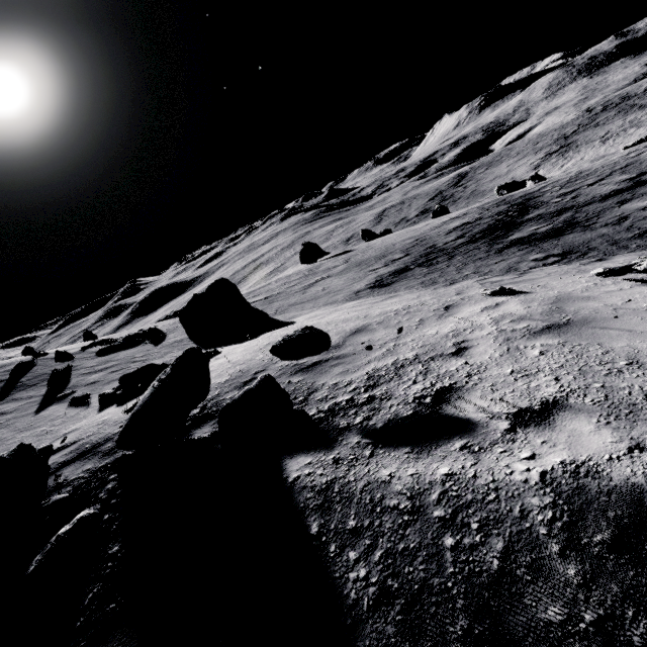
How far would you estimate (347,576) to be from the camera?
2.44m

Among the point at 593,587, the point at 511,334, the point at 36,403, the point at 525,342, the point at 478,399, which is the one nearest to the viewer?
the point at 593,587

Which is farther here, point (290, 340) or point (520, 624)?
point (290, 340)

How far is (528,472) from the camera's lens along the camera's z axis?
97.4 inches

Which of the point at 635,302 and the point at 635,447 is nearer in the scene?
the point at 635,447

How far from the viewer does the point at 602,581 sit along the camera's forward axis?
6.18 feet

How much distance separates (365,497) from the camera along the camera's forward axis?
2.85 m

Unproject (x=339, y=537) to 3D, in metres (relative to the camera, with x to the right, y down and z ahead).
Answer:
(0.13, 1.77, 2.69)

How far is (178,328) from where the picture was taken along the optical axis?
59.9 ft

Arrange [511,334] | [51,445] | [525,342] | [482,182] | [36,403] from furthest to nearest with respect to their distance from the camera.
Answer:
[482,182], [36,403], [51,445], [511,334], [525,342]

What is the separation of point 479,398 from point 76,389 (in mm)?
12301

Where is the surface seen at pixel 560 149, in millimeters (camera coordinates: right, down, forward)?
(41015, -30171, 55969)

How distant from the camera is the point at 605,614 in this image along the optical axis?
1.79 meters

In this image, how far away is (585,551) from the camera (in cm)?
201

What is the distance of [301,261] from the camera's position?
108ft

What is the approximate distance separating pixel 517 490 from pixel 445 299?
6.47m

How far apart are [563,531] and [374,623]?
1389 mm

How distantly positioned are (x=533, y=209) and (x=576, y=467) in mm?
19325

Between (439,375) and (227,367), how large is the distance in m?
5.37

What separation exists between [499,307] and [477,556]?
5392 millimetres

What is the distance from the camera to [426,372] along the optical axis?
4746mm

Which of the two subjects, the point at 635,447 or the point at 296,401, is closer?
the point at 635,447

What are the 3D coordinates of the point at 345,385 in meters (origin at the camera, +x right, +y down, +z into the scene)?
(0.35, 1.00, 5.23)
